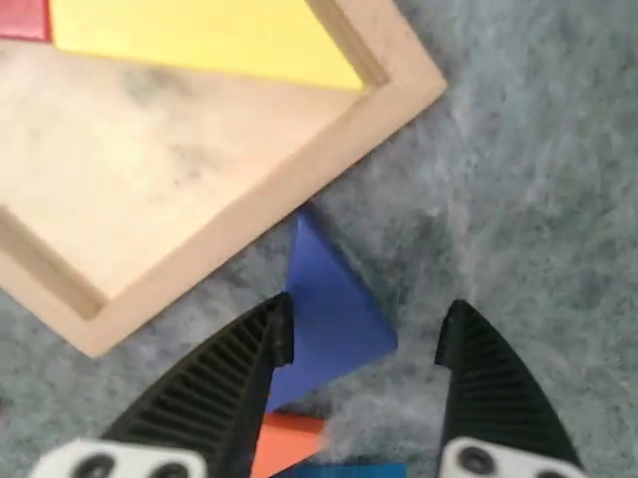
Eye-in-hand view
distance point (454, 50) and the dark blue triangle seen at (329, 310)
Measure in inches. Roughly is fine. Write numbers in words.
Three inches
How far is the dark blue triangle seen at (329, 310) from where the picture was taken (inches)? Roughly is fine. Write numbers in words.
Five inches
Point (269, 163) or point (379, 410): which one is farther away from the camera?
Point (379, 410)
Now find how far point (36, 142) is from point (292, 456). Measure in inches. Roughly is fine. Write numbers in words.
Five inches
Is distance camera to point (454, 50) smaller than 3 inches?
No
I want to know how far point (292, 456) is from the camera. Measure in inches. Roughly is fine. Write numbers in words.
Six inches
